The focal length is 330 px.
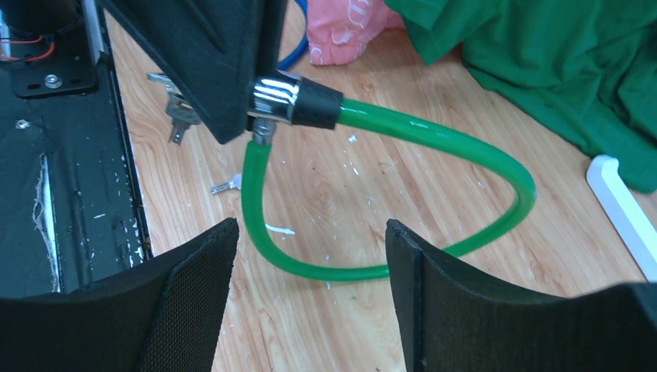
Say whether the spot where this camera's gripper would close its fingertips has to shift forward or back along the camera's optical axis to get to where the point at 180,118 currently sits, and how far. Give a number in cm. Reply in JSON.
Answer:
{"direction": "forward", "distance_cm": 2.3}

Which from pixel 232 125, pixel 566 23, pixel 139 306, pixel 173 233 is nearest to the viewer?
pixel 139 306

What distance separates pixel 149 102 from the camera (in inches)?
13.83

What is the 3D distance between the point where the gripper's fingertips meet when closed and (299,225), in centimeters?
17.9

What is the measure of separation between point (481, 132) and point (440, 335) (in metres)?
0.40

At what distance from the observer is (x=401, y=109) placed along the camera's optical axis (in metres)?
0.42

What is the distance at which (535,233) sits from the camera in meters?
0.38

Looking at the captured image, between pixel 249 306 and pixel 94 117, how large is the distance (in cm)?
24.4

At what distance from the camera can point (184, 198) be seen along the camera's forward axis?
316 mm

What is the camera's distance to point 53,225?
0.923 feet

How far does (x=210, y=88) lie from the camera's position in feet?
0.42

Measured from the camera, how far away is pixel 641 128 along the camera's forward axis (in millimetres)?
466

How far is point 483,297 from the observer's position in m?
0.06

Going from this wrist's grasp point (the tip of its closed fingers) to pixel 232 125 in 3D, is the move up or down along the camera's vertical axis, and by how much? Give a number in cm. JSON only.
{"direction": "up", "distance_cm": 4.3}

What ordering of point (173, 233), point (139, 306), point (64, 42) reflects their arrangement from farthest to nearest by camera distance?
point (64, 42) → point (173, 233) → point (139, 306)

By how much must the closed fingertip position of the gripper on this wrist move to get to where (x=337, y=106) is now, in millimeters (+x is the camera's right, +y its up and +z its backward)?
(11, 52, 10)

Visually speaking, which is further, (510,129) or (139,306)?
(510,129)

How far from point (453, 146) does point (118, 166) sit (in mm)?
303

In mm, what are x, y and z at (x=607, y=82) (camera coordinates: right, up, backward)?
(405, 146, -475)

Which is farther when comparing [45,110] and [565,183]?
[565,183]

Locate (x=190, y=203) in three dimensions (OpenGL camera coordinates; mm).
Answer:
(-127, -18, -315)

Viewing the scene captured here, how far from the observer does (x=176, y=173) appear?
1.065 feet

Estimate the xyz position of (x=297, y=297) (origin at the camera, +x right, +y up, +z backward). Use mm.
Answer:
(-25, -102, -298)

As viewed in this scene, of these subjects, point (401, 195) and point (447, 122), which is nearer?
point (401, 195)

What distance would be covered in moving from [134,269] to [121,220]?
9.86 inches

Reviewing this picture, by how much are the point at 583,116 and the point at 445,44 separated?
242mm

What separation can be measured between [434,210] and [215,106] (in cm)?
28.9
